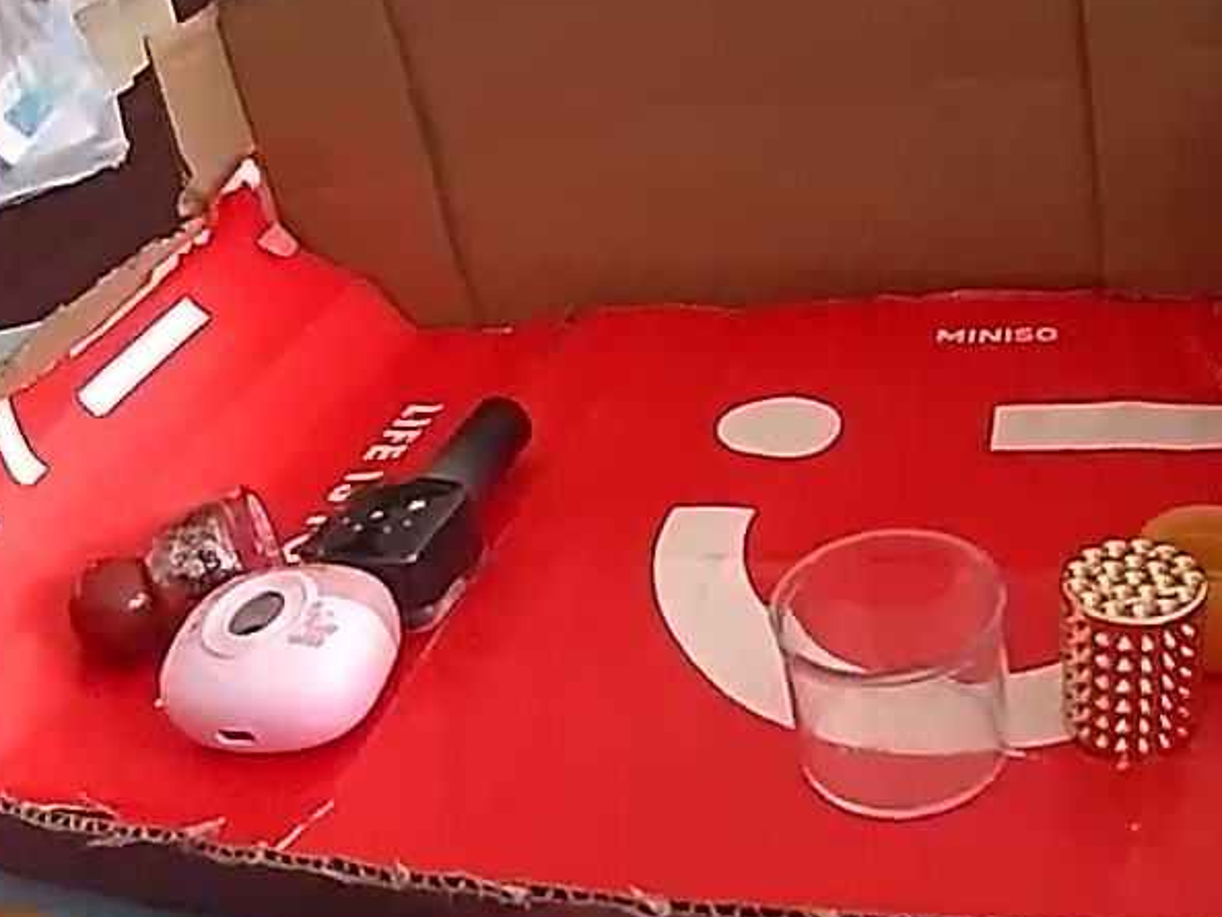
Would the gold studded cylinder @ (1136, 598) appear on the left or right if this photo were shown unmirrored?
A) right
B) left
A
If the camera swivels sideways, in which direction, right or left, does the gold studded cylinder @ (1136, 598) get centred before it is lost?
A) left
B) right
B
